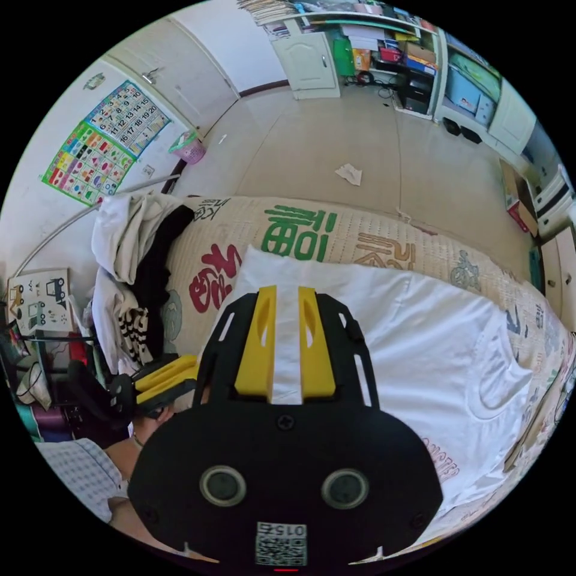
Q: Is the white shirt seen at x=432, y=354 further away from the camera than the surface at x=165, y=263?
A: no
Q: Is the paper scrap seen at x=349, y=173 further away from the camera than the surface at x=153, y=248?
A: yes
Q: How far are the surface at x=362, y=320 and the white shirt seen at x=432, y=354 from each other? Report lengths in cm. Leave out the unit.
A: 9.8
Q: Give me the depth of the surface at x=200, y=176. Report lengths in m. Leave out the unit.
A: 1.025
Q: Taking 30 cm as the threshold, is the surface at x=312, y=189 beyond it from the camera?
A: yes
